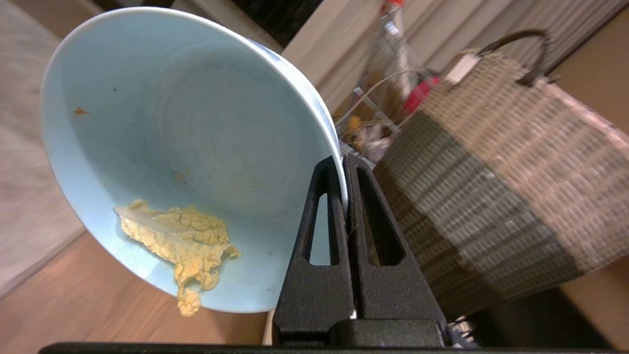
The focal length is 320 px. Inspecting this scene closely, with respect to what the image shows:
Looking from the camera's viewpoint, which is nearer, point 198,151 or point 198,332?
point 198,151

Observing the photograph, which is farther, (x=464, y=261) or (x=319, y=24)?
(x=319, y=24)

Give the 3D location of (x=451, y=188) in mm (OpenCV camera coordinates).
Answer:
(230, 16, 538)

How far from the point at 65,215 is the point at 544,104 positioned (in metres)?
1.00

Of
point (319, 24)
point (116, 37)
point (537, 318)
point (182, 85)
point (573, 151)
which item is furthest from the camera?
point (319, 24)

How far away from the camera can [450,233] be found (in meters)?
0.54

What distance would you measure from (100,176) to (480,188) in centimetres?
51.5

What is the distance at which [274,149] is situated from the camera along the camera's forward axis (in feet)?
0.57

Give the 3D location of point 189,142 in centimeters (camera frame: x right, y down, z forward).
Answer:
(-7.1, -2.1, 17.8)

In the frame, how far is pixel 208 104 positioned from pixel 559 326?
2.745 ft

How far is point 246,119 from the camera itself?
167mm

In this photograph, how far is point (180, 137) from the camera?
17.6 cm

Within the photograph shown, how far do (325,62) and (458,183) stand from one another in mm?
1087

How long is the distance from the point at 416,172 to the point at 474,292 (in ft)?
0.76

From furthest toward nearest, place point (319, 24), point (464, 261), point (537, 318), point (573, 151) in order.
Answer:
1. point (319, 24)
2. point (537, 318)
3. point (464, 261)
4. point (573, 151)

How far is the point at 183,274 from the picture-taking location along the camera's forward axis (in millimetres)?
163

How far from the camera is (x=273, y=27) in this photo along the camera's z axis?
1633mm

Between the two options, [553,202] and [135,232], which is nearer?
[135,232]

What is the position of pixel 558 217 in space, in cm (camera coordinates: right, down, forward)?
(34.7, 5.5, 44.9)

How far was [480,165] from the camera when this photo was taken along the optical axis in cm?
50.7

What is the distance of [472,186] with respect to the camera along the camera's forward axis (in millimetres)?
518

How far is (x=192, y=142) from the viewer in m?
0.18

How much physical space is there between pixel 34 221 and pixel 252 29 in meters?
1.32
